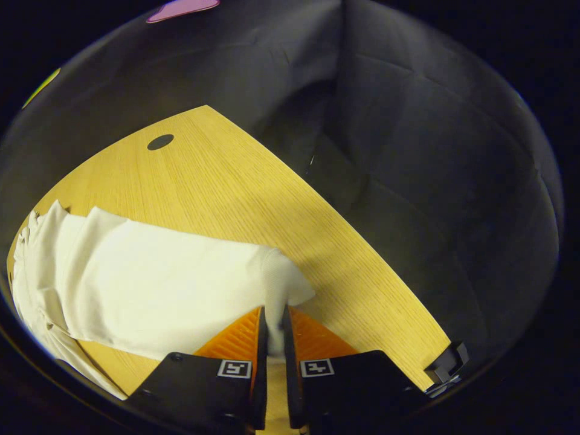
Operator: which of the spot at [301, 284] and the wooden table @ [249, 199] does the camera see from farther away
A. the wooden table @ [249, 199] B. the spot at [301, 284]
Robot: A
